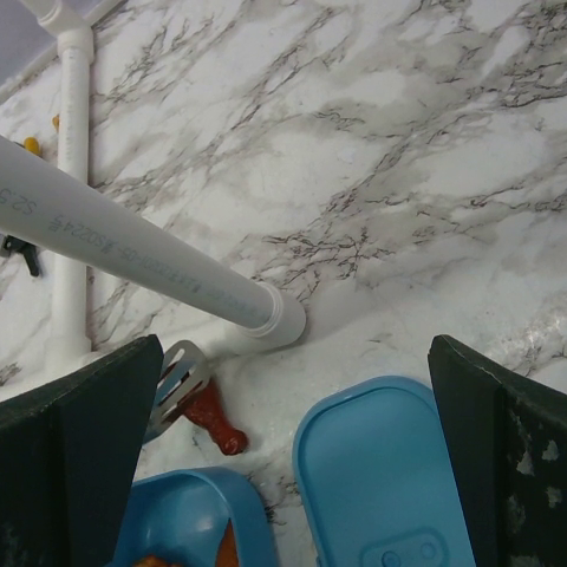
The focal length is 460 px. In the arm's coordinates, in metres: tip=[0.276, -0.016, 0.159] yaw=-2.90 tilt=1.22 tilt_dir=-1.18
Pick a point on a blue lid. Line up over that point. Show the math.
Blue lid: at (371, 457)
Where the gripper would land: (395, 387)
Error right in the image ≈ -0.018 m
Error up in the image ≈ -0.039 m
Image right, in the arm's axes = (cos(yaw), sin(yaw)) = (cos(-2.90), sin(-2.90)) = (-0.971, -0.239)
Image up, in the arm's axes = (-sin(yaw), cos(yaw)) = (0.239, -0.971)
Move = error right * image right + error up * image up = -0.018 * (-0.971, -0.239) + (-0.039) * (0.239, -0.971) = (0.008, 0.042) m
Target = tip + move = (0.276, -0.016) + (0.008, 0.042) = (0.284, 0.026) m
Distance to move = sqrt(0.008^2 + 0.042^2) = 0.043 m
Lined up before moving (within 0.02 m)? 0.043 >= 0.02, so no
